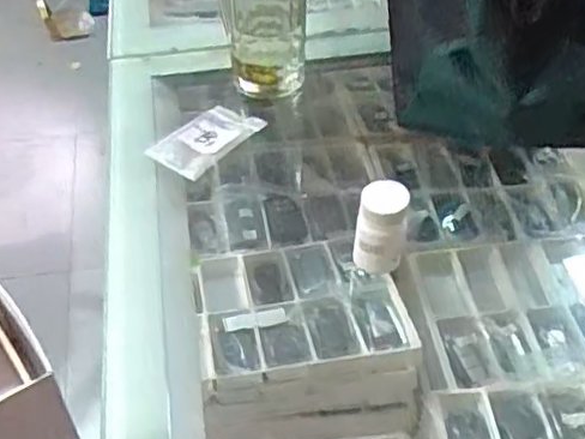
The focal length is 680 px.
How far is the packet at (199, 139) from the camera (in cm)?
65.8
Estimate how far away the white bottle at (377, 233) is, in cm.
51.9
